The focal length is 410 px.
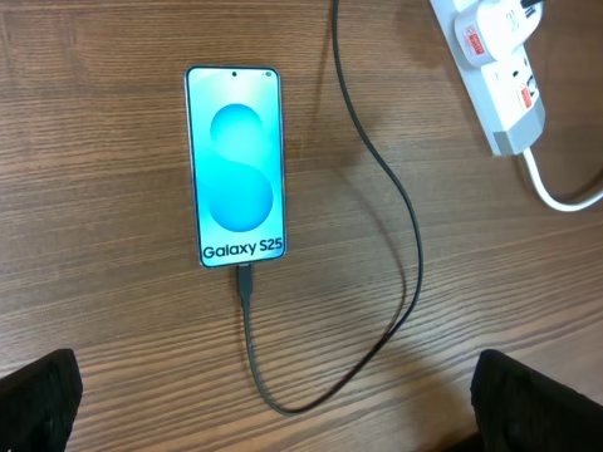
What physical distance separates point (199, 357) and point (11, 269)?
0.485 feet

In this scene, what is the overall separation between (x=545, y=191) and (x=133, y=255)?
16.40 inches

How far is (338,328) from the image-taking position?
0.376 metres

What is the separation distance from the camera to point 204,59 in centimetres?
28.7

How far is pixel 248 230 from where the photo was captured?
0.313 metres

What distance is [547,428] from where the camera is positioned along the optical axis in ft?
0.240

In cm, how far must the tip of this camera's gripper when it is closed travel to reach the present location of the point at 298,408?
30.8

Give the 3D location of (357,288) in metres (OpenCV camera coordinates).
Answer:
(0.051, 0.057, 0.378)

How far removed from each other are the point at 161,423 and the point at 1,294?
0.506 feet

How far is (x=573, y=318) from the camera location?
53.2cm

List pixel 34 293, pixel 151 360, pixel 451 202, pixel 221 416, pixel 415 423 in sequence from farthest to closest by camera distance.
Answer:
pixel 415 423 > pixel 451 202 > pixel 221 416 > pixel 151 360 > pixel 34 293

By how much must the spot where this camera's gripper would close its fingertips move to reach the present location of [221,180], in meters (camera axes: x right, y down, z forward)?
(-0.053, -0.068, 0.204)

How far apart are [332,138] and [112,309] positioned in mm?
217

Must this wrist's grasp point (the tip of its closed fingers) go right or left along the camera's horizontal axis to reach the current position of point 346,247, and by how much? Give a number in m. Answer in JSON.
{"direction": "right", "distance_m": 0.045}

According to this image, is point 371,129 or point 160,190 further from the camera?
point 371,129

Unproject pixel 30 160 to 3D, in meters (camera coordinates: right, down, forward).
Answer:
(-0.174, -0.042, 0.251)

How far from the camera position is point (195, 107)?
28.3 centimetres

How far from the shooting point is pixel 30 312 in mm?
264

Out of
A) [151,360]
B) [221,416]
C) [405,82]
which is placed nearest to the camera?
[151,360]

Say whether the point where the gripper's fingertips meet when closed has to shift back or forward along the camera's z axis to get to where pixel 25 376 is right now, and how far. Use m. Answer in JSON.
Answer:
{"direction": "back", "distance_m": 0.022}

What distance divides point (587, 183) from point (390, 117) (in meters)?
0.298

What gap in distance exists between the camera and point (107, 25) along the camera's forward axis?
0.845 feet

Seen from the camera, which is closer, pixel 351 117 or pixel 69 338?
pixel 69 338

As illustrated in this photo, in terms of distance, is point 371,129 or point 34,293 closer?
point 34,293

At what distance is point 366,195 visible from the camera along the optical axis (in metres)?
0.365

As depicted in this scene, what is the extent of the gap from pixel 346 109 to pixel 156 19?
159 millimetres

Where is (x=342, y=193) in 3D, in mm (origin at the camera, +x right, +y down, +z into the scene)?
(35, -28, 355)
